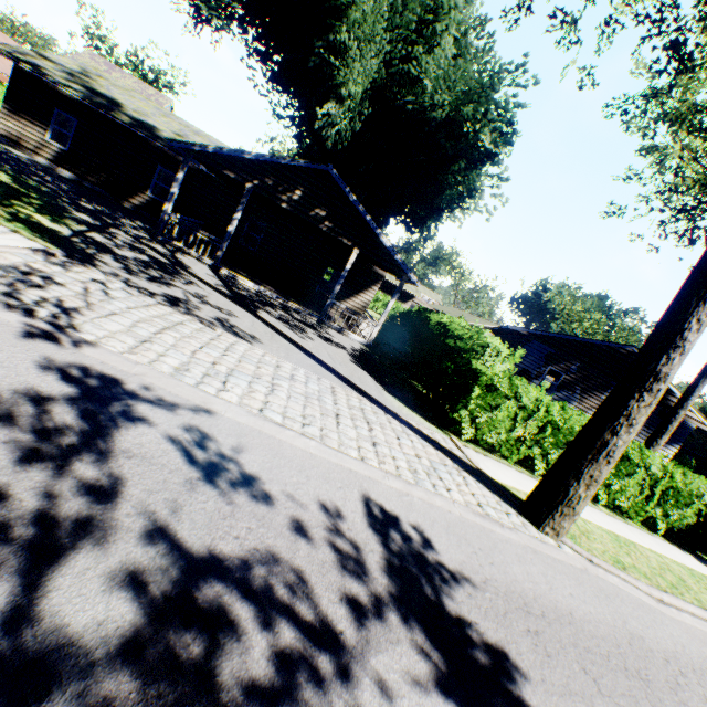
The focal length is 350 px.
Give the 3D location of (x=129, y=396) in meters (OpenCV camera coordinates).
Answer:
(-2.67, 0.51, 4.22)

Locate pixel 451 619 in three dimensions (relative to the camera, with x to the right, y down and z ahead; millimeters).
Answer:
(987, 2682, 3568)

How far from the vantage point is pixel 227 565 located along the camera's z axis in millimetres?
2883

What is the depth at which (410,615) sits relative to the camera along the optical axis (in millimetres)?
3348

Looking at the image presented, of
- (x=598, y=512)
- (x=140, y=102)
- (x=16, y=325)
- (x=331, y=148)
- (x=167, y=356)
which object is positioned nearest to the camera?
(x=16, y=325)

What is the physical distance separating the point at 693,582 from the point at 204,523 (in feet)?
37.9

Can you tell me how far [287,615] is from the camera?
2750 mm

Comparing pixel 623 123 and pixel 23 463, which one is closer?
pixel 23 463

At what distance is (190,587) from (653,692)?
17.9 ft

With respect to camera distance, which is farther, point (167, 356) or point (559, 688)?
point (167, 356)

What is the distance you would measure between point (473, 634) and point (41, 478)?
4.13m

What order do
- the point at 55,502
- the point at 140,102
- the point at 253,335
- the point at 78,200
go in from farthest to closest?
the point at 140,102, the point at 78,200, the point at 253,335, the point at 55,502

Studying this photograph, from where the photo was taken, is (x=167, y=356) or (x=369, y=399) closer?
(x=167, y=356)

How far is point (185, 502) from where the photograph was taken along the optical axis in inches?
127

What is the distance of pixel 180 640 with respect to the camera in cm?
225

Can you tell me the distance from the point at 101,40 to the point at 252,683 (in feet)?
254

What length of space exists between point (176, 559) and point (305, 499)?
1626mm

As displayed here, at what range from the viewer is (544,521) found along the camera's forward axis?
675cm

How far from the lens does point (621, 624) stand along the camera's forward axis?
5.16 meters

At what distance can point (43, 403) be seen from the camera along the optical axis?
3.44 m

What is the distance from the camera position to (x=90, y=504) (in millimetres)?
2760

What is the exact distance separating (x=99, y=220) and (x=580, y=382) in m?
25.2

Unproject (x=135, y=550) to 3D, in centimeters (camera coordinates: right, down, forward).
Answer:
(-161, 146, 262)
